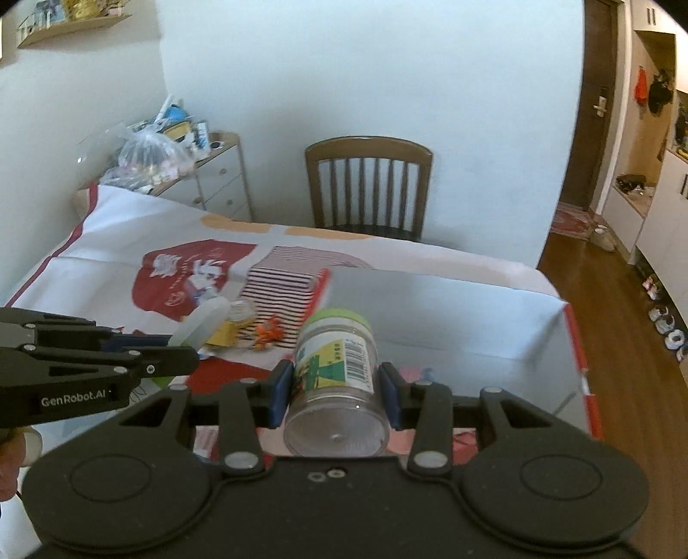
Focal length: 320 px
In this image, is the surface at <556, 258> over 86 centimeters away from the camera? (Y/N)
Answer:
Y
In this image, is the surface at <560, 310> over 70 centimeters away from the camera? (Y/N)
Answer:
N
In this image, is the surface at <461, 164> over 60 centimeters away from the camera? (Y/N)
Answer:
Y
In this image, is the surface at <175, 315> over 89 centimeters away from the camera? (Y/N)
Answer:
N
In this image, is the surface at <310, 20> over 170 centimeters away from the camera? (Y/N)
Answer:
N
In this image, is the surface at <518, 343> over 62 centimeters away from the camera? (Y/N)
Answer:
N
